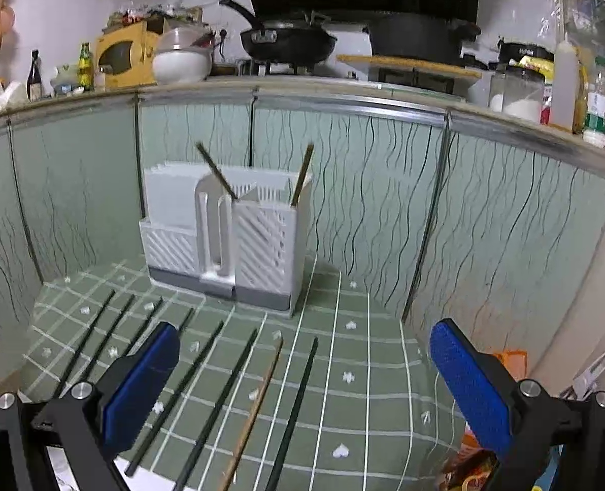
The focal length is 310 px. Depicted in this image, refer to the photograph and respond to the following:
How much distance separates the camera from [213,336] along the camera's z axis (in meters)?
0.380

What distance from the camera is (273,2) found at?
0.987 metres

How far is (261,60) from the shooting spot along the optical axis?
34.90 inches

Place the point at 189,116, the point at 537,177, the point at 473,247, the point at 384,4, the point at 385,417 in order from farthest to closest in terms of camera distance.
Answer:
the point at 384,4 → the point at 189,116 → the point at 473,247 → the point at 537,177 → the point at 385,417

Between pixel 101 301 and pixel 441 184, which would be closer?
pixel 101 301

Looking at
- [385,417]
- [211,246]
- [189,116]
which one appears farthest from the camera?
[189,116]

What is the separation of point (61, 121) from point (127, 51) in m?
0.575

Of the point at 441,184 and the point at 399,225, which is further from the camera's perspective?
the point at 399,225

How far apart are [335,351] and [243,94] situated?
0.620 metres

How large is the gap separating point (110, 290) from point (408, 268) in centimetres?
62.3

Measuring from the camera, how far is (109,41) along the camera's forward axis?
958 mm

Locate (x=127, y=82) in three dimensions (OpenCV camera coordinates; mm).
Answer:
(-713, -659, 998)

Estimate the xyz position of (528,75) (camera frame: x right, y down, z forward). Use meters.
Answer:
(0.488, -0.364, 0.466)

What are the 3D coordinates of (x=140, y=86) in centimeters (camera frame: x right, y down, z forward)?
(-54.0, -52.6, 84.1)

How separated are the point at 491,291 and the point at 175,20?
1409 mm

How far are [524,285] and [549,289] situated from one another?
0.077 metres

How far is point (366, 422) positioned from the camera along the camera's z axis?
0.941ft

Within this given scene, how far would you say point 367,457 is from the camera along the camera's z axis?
24.8 centimetres

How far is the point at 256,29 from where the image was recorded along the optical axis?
0.745 metres

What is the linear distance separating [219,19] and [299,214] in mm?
1390

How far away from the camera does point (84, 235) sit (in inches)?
31.13

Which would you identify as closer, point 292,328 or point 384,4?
point 292,328

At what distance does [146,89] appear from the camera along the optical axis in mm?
796
